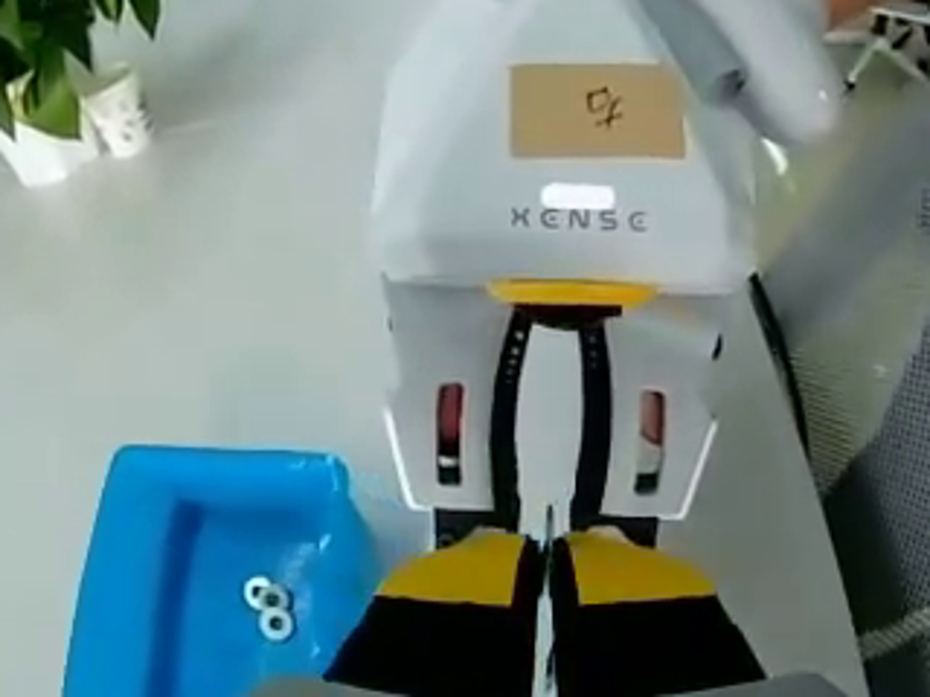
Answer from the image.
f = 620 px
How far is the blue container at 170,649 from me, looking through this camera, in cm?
Around 20.3 centimeters.
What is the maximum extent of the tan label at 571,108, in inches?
I'd put the tan label at 571,108 at 1.0 inches.
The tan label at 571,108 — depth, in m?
The depth is 0.087 meters.
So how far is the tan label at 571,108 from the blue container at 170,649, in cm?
Roughly 29.2 centimeters in a straight line.
